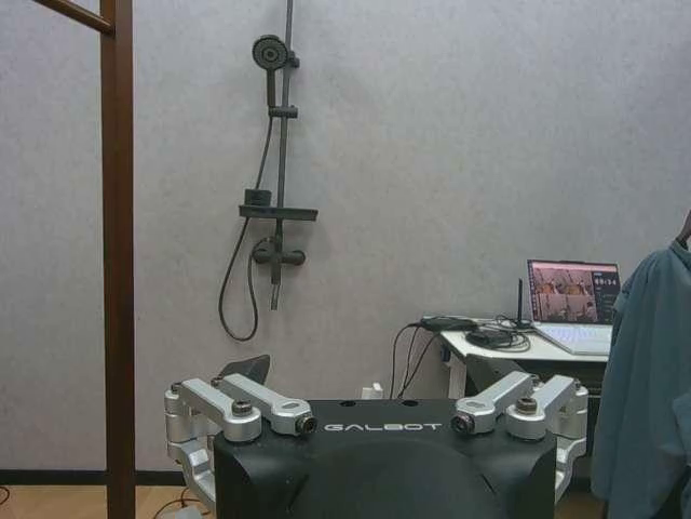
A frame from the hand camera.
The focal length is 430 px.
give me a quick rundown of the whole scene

A black and silver robot part marked GALBOT is in the foreground, facing a plain grey wall with a black shower set mounted on it. To the right there's an open laptop and some black cables on a white table, with a blue-green garment hanging in front. A brown upright post stands on the left.

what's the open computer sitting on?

a white table

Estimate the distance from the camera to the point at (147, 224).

1.61 m

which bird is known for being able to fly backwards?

The hummingbird can fly backwards.

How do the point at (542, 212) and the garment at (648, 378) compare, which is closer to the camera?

the garment at (648, 378)

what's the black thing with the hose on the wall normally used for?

It's a shower set, used for spraying water to wash yourself.

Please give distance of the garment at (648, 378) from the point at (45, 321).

1.94 m

